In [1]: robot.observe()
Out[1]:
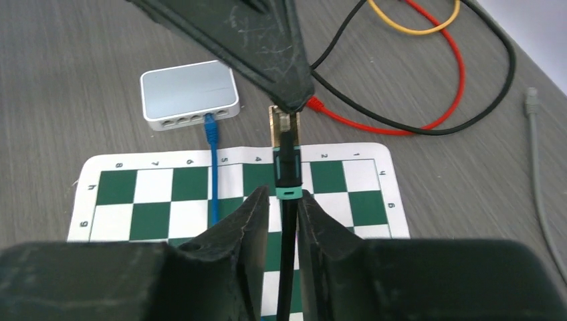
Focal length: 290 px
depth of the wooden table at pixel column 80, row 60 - 36.0 cm
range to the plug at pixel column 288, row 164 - 11.8 cm
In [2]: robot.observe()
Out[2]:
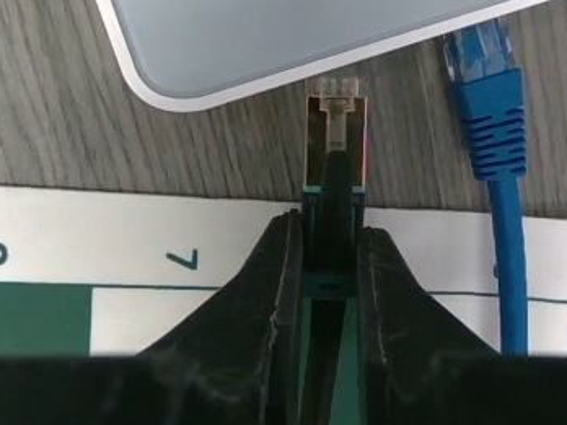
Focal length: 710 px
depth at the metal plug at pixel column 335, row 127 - 12.8 cm
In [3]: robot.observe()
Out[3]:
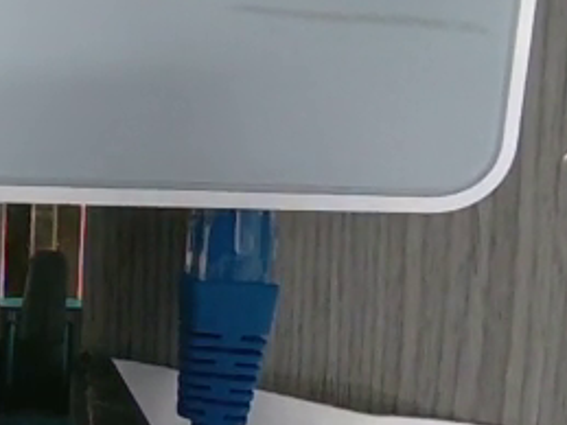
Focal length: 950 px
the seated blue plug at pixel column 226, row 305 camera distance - 14.1 cm
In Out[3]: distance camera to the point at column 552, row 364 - 18.1 cm
